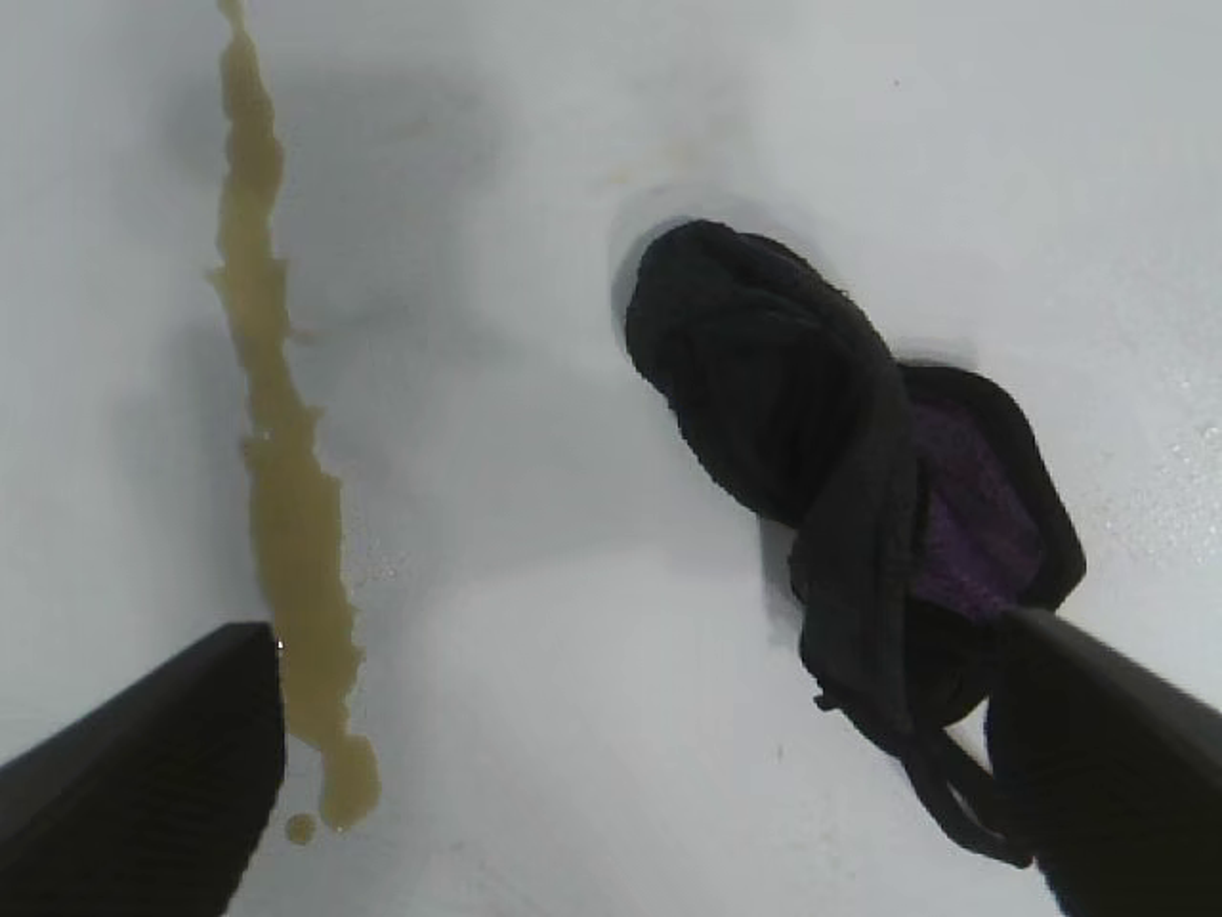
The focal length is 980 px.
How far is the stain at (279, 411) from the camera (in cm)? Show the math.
True size ≈ 21.3 cm
Endpoints: (223, 52), (345, 828)
Size in the image = sqrt((345 - 223)^2 + (828 - 52)^2) = 786 px
Depth = focal length * true size / size in the image = 980 * 21.3 / 786 = 26.6 cm
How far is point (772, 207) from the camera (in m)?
0.238
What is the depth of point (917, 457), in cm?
20.9
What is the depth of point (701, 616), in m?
0.240
